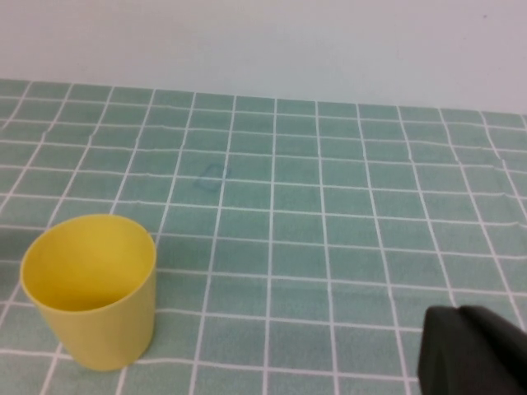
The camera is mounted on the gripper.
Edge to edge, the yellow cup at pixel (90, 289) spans 7.5 cm.
